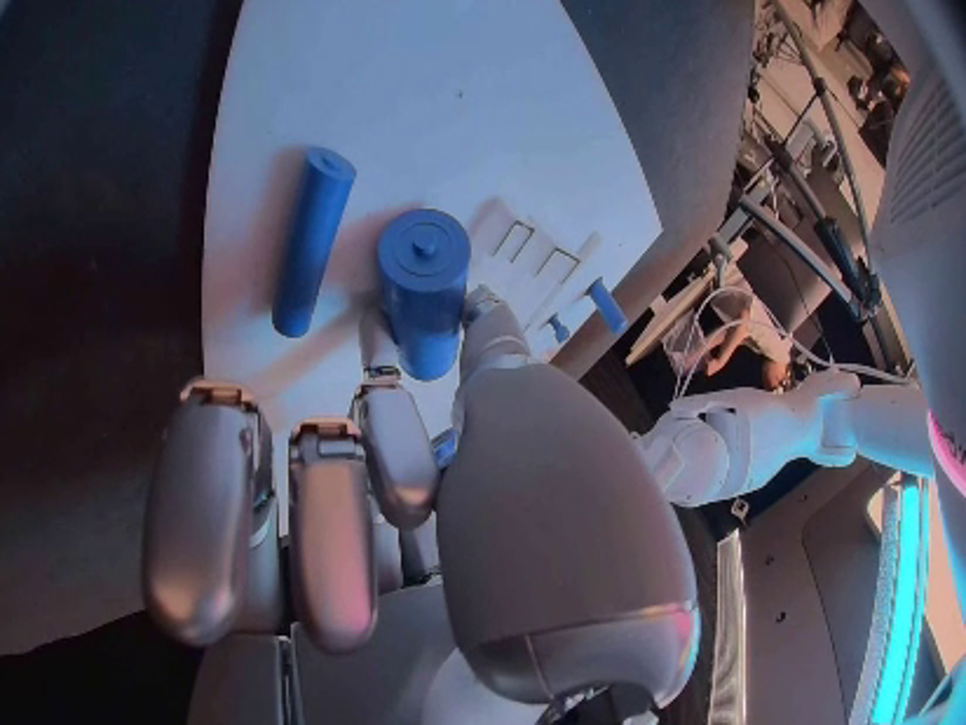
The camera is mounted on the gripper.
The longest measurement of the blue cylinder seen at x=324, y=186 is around 4.9 centimeters.
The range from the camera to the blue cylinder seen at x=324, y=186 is 6.9 centimeters.
